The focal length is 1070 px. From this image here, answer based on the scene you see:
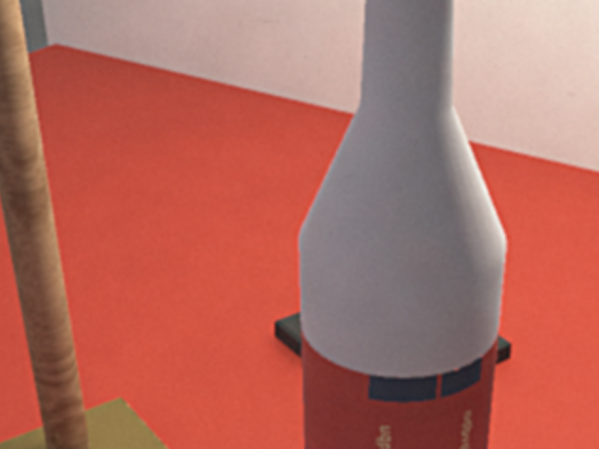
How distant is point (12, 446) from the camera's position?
0.56 metres

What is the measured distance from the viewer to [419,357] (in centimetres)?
37.0

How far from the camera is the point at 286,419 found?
23.45 inches

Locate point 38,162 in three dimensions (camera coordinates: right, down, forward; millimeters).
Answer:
(-111, -26, 469)

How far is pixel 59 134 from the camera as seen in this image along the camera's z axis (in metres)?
0.97

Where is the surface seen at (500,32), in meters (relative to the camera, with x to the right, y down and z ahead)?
(0.167, -0.159, 0.889)

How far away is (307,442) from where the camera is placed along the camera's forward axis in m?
0.42

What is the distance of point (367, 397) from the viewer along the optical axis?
38.1cm

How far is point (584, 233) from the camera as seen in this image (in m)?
0.79

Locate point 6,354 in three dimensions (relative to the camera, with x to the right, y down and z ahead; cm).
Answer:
(-17.8, 7.9, 66.2)

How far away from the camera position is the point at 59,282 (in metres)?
0.50

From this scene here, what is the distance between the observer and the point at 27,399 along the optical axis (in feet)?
2.03
